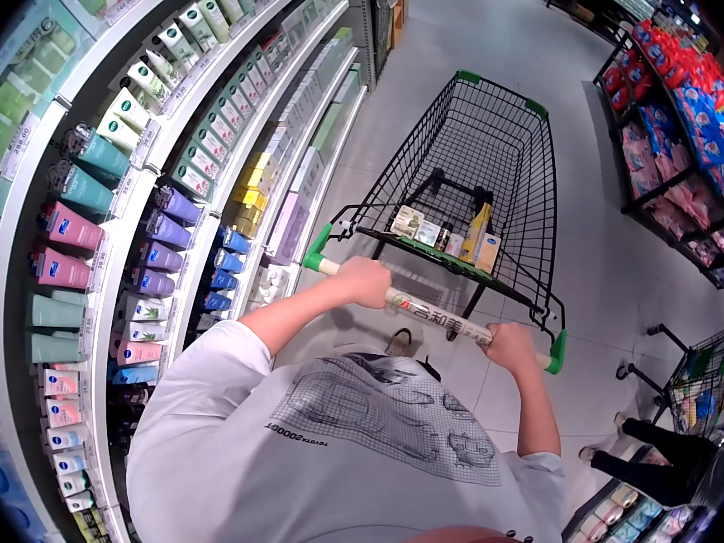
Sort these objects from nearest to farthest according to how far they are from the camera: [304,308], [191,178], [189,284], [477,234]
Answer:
[304,308] < [191,178] < [189,284] < [477,234]

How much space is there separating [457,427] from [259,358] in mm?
256

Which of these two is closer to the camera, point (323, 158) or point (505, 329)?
point (505, 329)

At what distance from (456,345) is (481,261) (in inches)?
23.20

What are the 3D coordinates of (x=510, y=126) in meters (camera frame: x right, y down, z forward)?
(0.582, -0.569, 0.871)

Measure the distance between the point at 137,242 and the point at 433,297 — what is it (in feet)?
4.185

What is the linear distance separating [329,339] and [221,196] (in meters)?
0.903

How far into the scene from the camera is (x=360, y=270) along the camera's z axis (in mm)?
419

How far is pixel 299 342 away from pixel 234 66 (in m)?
1.279

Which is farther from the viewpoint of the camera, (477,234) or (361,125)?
(361,125)

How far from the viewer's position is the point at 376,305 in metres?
0.437

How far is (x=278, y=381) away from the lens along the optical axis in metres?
0.241

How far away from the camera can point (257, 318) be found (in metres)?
0.365

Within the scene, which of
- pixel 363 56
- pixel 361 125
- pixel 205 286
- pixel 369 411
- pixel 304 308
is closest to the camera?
pixel 369 411

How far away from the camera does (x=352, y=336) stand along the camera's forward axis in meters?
1.345

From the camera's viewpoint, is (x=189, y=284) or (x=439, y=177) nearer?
(x=189, y=284)

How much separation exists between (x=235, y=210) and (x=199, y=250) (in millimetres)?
340

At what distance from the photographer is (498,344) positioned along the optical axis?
1.347 feet

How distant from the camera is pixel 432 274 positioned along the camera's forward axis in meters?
1.382

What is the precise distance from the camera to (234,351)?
1.014 ft

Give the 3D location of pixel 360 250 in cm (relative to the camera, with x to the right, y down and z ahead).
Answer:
(-1.0, -11.1, 143.5)

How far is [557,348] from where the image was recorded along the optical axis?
437mm

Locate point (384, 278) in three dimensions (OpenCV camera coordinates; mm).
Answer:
(36, 11, 436)
